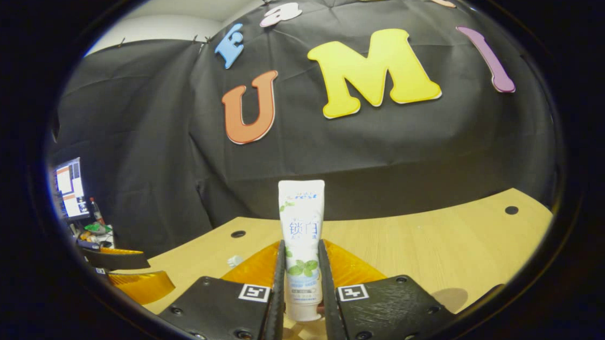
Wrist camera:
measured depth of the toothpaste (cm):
12.3
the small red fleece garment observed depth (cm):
no small red fleece garment in view
